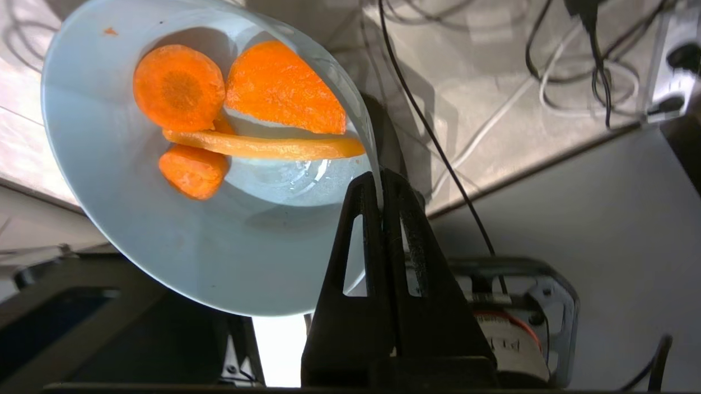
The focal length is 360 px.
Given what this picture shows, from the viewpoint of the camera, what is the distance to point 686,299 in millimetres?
652

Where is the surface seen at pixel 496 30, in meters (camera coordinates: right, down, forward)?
(0.238, -0.273, 0.588)

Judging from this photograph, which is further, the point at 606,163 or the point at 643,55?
the point at 606,163

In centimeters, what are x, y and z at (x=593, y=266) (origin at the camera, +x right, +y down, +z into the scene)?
(48.2, 13.8, 71.5)

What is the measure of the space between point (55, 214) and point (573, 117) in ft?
4.419

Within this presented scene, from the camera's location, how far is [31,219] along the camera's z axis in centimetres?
98.9

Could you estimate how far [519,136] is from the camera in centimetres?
76.8

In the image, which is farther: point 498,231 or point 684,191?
point 498,231

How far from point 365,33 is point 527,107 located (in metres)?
0.350

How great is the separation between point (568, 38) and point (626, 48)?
0.098 metres

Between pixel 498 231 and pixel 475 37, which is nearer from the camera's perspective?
pixel 475 37

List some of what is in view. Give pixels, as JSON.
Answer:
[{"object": "scraps", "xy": [241, 112]}, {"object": "dish", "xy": [130, 230]}]

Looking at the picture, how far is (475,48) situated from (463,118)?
0.525 ft

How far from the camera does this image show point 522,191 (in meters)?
0.849

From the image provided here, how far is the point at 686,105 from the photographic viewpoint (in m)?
0.659

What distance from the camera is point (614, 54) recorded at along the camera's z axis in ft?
1.966

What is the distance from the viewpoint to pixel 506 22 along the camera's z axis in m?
0.576

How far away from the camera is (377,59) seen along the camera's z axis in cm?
65.2
